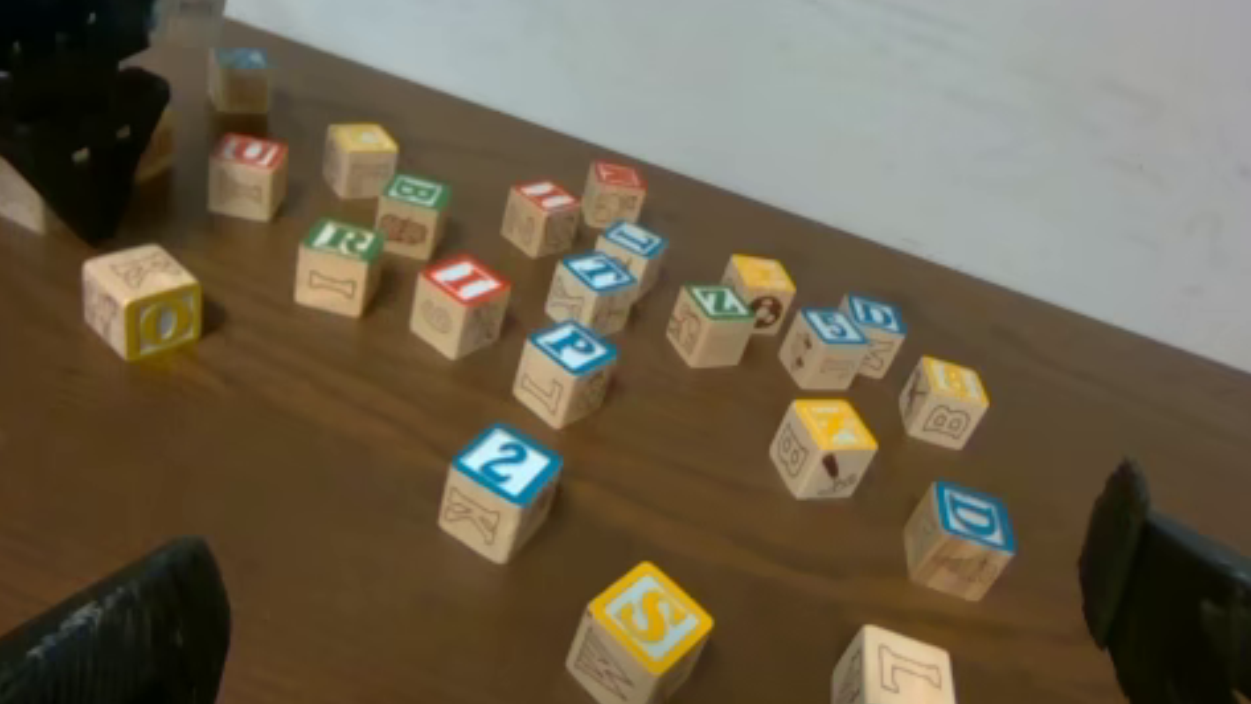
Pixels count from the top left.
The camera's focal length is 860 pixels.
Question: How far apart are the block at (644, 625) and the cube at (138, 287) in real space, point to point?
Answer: 22.0 cm

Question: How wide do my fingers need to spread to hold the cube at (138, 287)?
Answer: 4.3 cm

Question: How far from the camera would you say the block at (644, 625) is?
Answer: 25.3 cm

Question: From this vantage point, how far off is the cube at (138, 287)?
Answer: 31.5 cm

